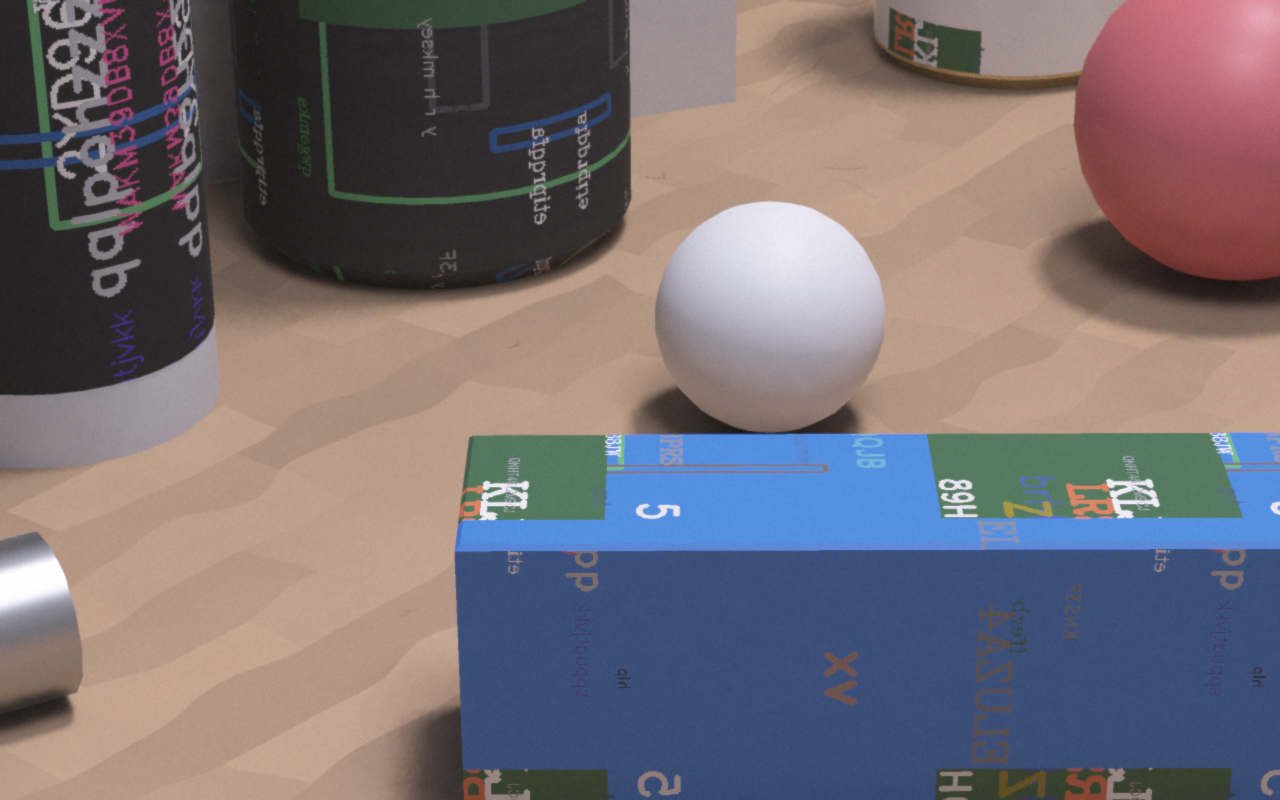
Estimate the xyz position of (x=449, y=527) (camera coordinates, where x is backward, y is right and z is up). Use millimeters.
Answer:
(-531, -34, -23)

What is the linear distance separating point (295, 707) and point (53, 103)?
0.393ft

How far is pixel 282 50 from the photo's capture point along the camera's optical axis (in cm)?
60.6

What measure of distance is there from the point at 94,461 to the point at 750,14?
28.4cm

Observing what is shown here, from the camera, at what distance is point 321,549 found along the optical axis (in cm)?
52.4

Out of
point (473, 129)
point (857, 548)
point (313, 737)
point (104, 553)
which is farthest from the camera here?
point (473, 129)

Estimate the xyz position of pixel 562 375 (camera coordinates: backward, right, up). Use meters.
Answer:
(-0.587, -0.015, 0.005)

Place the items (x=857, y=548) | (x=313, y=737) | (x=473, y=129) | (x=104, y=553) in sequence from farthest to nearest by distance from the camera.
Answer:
(x=473, y=129) → (x=104, y=553) → (x=313, y=737) → (x=857, y=548)

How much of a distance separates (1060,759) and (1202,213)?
0.603ft

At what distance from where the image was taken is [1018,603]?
42.9 cm

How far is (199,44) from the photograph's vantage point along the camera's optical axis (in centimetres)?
66.5

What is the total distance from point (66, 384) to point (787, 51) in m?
0.266

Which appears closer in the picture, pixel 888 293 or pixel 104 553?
pixel 104 553

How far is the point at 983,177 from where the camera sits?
0.678m

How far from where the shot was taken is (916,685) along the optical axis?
0.436m

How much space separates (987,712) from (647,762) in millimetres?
50

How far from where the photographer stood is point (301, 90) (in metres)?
0.607

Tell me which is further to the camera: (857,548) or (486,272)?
(486,272)

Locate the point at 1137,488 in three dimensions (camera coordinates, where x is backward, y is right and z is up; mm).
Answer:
(-440, 73, -13)

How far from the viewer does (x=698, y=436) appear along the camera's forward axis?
1.498ft

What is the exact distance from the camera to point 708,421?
568mm

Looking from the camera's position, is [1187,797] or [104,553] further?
[104,553]
